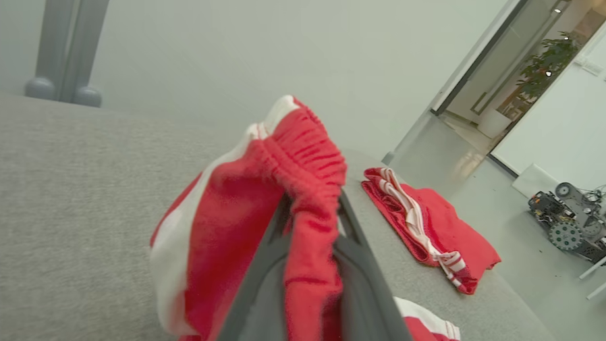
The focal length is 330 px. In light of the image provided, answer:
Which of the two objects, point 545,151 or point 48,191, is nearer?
point 48,191

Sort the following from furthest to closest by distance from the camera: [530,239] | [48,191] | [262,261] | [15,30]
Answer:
[530,239]
[15,30]
[48,191]
[262,261]

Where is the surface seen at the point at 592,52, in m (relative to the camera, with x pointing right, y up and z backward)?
(2.875, 1.176, -3.160)

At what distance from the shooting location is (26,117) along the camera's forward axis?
263 millimetres

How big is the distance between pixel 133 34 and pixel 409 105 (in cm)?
82.5

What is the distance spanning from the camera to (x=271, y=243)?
80mm

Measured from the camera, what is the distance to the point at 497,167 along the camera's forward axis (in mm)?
3708

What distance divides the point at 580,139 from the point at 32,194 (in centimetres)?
413.3

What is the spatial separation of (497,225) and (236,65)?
6.714 feet

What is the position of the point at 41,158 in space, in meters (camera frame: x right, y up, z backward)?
(-0.187, 0.009, -0.231)

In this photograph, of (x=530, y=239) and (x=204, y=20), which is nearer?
(x=204, y=20)

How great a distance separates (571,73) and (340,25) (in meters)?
3.739

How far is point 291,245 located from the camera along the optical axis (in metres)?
0.079

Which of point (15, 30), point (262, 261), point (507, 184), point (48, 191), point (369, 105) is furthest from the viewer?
point (507, 184)

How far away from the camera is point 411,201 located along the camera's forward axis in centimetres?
43.3

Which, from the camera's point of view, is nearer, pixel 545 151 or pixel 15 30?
pixel 15 30

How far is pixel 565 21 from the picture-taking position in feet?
12.080

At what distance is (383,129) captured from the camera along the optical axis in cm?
109.6

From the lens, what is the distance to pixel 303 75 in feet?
2.589

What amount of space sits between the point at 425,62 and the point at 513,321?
77.2 centimetres

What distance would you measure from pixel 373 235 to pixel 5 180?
1.079 ft

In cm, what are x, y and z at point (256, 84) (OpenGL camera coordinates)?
(-10.1, 19.3, -73.6)

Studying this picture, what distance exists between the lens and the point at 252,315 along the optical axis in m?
0.063
